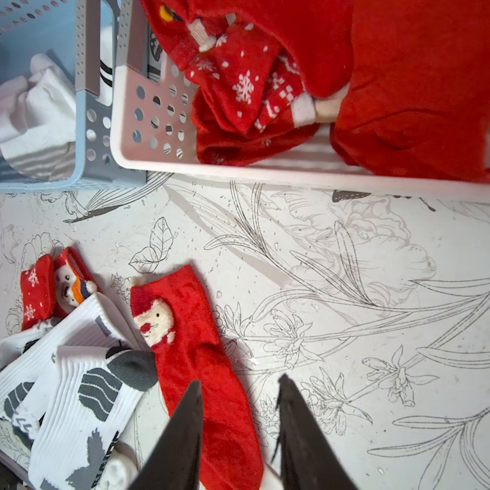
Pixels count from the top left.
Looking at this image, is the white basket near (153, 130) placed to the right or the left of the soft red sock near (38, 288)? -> right
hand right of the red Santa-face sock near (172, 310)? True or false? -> true
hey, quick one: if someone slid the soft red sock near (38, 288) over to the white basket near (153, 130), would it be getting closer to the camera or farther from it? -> closer
